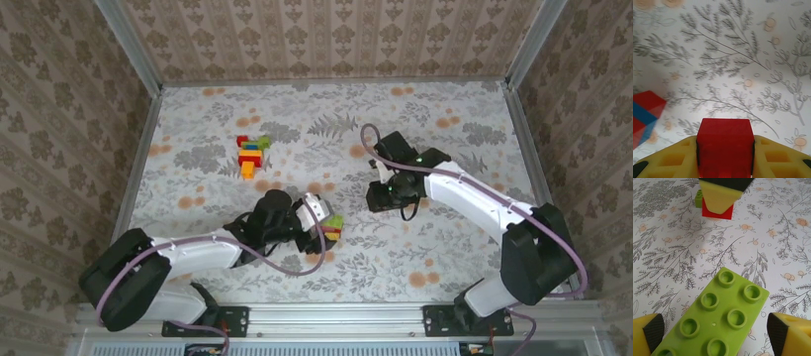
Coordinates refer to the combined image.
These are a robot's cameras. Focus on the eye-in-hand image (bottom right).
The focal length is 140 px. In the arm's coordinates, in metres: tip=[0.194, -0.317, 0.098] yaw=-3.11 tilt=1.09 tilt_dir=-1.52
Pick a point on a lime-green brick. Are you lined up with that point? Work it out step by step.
Lime-green brick: pixel (719, 326)
Going straight down, the gripper lands at: (715, 320)
Error right in the picture ≈ 0.003 m
Error up in the picture ≈ -0.010 m
Picture right, in the arm's axes = (cos(yaw), sin(yaw)) = (cos(-3.11), sin(-3.11)) = (-1.000, -0.032)
Picture up, in the arm's axes = (-sin(yaw), cos(yaw)) = (0.032, -1.000)
Move = error right × picture right + error up × picture up = 0.003 × (-1.000, -0.032) + (-0.010) × (0.032, -1.000) = (-0.003, 0.010) m
New position = tip + move = (0.194, -0.317) + (-0.003, 0.010) = (0.191, -0.307) m
Length of the move = √((-0.003)² + 0.010²) = 0.010 m
Lined up (within 0.02 m)? 0.010 < 0.02, so yes
